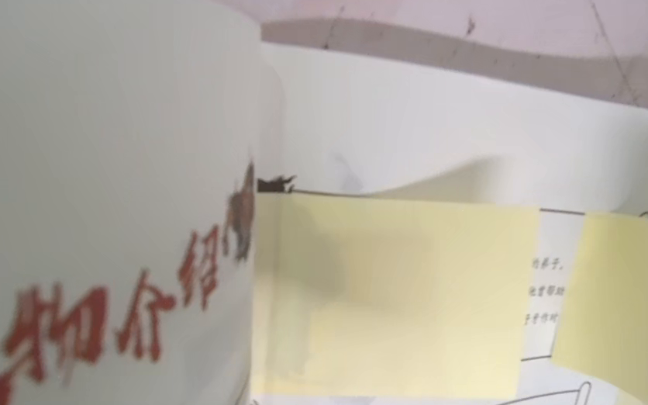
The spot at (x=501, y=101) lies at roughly 6.2 in from the camera.
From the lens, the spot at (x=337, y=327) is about 5.4 in away.
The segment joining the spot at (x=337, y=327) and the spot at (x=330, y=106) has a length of 2.1 in.
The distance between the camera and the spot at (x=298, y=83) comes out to 5.2 in.
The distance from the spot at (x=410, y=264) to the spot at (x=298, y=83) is 2.0 in.
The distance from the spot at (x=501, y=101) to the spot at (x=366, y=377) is 3.4 in.
